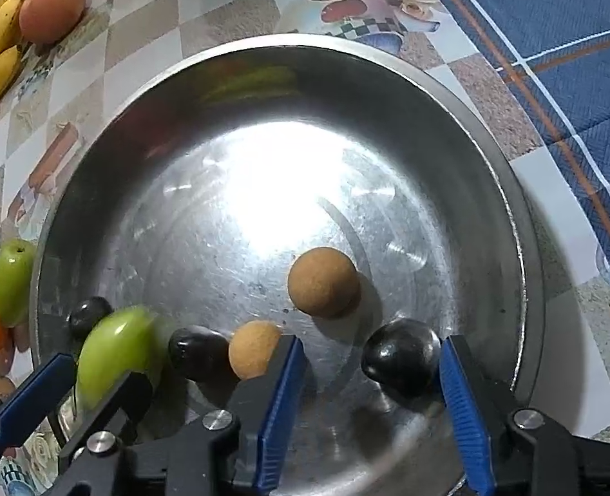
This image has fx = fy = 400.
Who is nearer to the camera, the spot at (361, 181) or the spot at (426, 118)?

spot at (426, 118)

Of the two, the spot at (522, 373) and the spot at (536, 138), which one is farther back?

spot at (536, 138)

Tell me the distance from the viewpoint to the spot at (127, 352). I need it in millimeters. No need to be exact. Number only.

155

Estimate depth: the spot at (112, 105). I need it in millimeters. No need to be exact. Number only.

235

From the camera, how far is the spot at (230, 468)? I need it in millimeters. No need to be exact. Number only.

70

